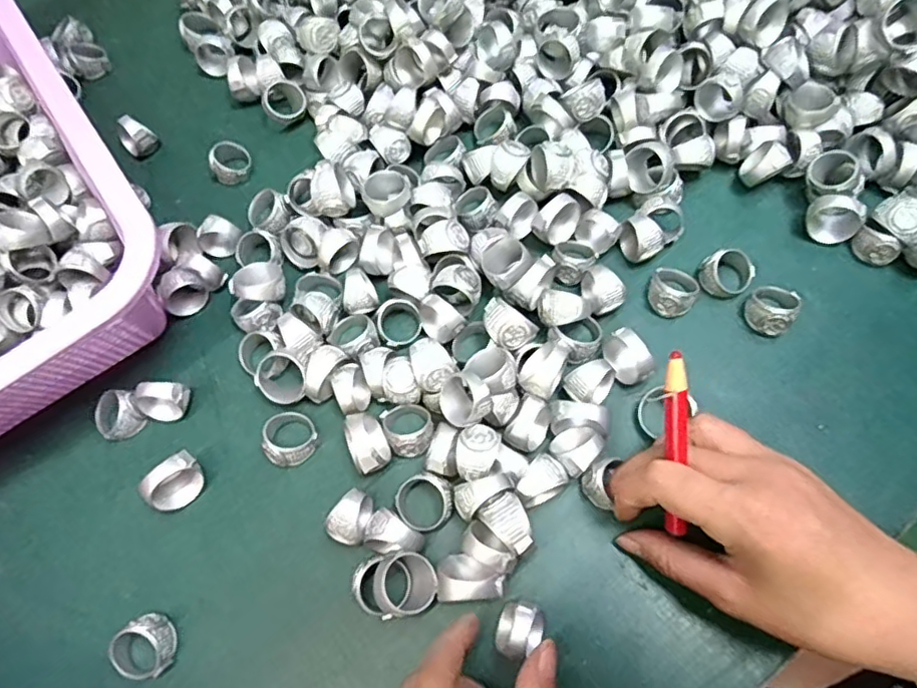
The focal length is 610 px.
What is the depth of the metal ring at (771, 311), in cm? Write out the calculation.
Edges: (741, 310), (800, 310)
Actual size ≈ 3.0 cm
Apparent size = 800 - 741 = 59 px
Distance from the camera = focal length · actual size / apparent size = 610 · 3.0 / 59 = 31.0 cm
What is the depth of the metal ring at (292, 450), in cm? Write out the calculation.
Edges: (261, 441), (318, 442)
Actual size ≈ 2.8 cm
Apparent size = √((318 - 261)² + (442 - 441)²) = 57 px
Distance from the camera = focal length · actual size / apparent size = 610 · 2.8 / 57 = 30.0 cm
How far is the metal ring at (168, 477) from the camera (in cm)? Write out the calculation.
Edges: (146, 503), (200, 463)
Actual size ≈ 3.2 cm
Apparent size = √((200 - 146)² + (503 - 463)²) = 67 px
Distance from the camera = focal length · actual size / apparent size = 610 · 3.2 / 67 = 29.1 cm
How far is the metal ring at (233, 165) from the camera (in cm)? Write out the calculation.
Edges: (230, 140), (230, 186)
Actual size ≈ 2.8 cm
Apparent size = 186 - 140 = 46 px
Distance from the camera = focal length · actual size / apparent size = 610 · 2.8 / 46 = 37.1 cm
